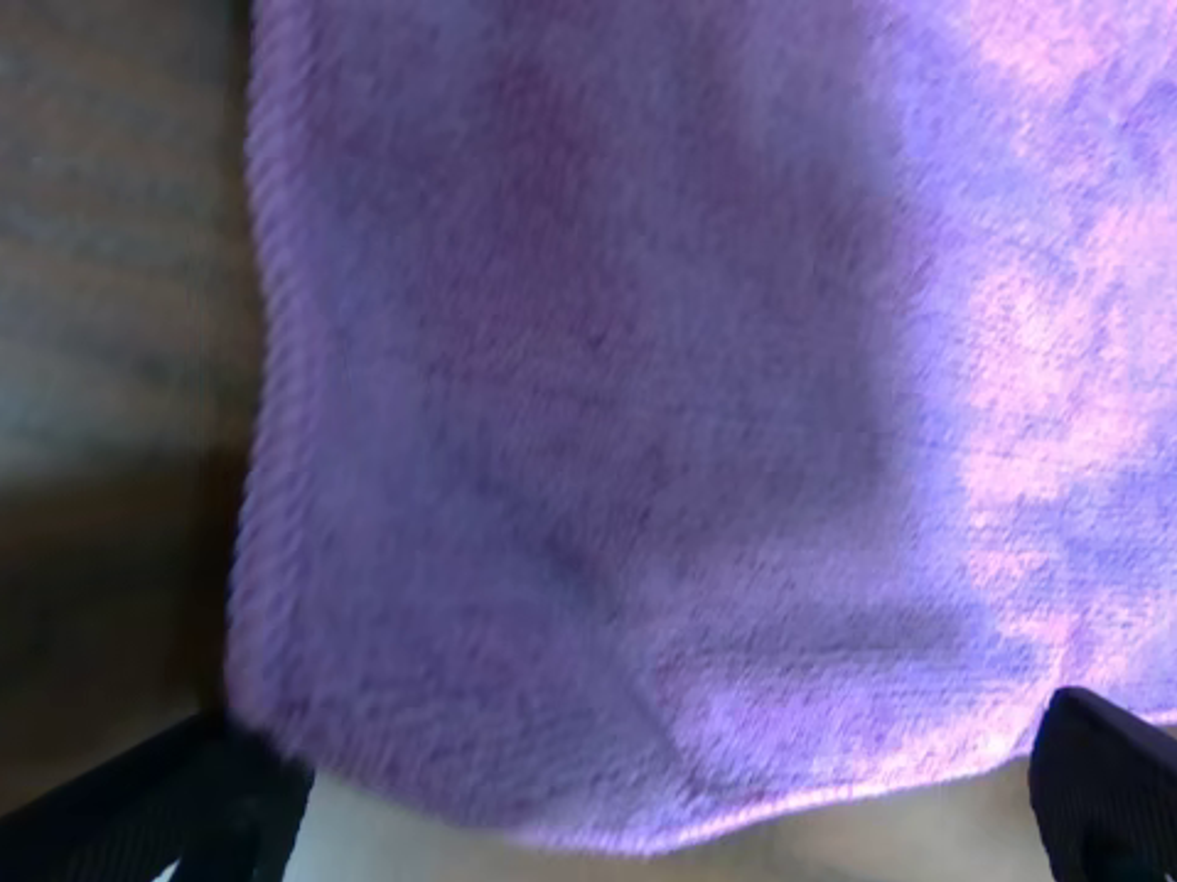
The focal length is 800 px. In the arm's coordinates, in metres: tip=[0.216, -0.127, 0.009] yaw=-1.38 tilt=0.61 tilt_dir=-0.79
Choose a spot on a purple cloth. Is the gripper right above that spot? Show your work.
Purple cloth: pixel (844, 323)
Where the gripper would land: (603, 684)
Error right in the picture ≈ 0.045 m
Error up in the picture ≈ 0.048 m
Picture right, in the arm's axes = (cos(yaw), sin(yaw)) = (cos(-1.38), sin(-1.38)) = (0.190, -0.982)
Picture up, in the arm's axes = (-sin(yaw), cos(yaw)) = (0.982, 0.190)
Move = error right × picture right + error up × picture up = 0.045 × (0.190, -0.982) + 0.048 × (0.982, 0.190) = (0.056, -0.035) m
New position = tip + move = (0.216, -0.127) + (0.056, -0.035) = (0.272, -0.162) m
Length of the move = √(0.056² + (-0.035)²) = 0.066 m
Lined up (within 0.02 m)? 0.066 ≥ 0.02, so no
